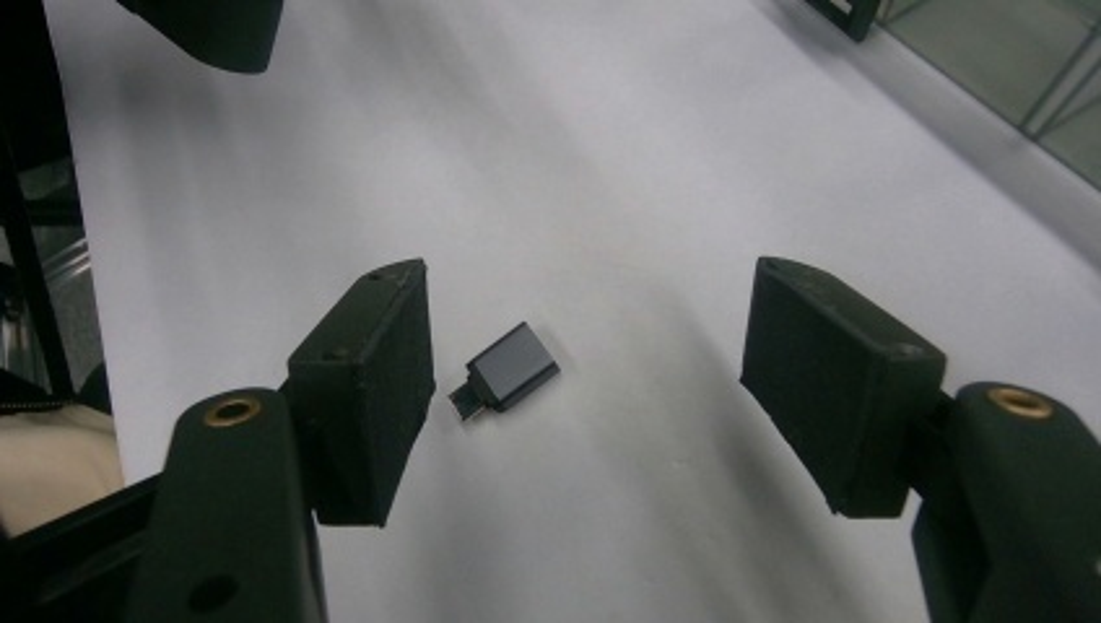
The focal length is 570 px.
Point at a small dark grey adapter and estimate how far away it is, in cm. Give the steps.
Position in the image: (512, 364)
Endpoints: (457, 409), (542, 345)
Apparent span = √((542 − 457)² + (409 − 345)²) = 106 px
Real span ≈ 2.6 cm
Depth = focal length × real span / apparent span = 570 × 2.6 / 106 = 14.0 cm
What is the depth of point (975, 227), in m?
0.127
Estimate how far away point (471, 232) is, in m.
0.157
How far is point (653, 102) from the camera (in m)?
0.160
